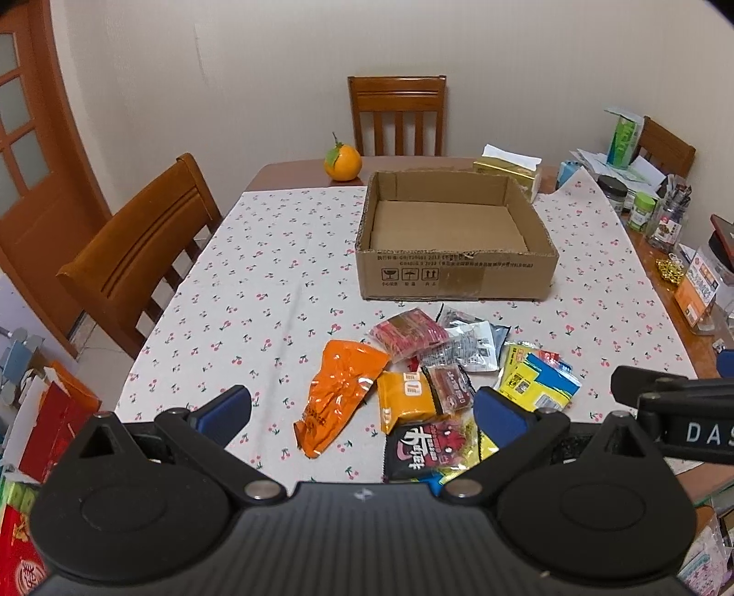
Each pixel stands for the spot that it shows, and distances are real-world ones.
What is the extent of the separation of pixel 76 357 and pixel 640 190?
9.034 ft

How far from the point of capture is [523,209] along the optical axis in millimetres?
491

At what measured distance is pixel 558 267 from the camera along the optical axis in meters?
0.467

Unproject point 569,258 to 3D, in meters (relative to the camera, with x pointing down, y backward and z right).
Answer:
(-0.081, -0.483, 0.336)

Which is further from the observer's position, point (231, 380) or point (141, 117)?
point (141, 117)

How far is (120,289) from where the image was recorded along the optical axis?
44.7 centimetres

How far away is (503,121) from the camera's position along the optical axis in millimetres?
1228

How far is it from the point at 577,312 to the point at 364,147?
118.7 cm

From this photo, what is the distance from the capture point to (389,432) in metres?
0.304

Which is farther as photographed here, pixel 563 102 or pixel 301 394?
pixel 563 102

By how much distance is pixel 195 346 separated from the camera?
40.7 cm

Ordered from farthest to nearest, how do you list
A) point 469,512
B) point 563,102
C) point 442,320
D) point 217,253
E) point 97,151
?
point 97,151, point 563,102, point 217,253, point 442,320, point 469,512

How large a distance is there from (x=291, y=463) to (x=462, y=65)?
144.9 cm

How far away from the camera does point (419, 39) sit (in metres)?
1.025

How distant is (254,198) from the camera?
2.219ft

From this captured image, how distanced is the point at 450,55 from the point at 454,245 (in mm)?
1091

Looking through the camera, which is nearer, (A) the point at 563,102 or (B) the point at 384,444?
(B) the point at 384,444

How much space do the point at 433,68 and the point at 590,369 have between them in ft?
4.226

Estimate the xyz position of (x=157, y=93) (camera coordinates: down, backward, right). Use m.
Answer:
(-1.030, -1.179, -0.991)

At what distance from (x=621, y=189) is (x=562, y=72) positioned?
0.959 meters

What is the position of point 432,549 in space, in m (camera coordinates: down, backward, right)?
(0.039, -0.044, 0.011)

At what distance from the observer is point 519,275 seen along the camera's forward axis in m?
0.392

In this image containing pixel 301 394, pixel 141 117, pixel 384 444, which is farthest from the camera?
pixel 141 117
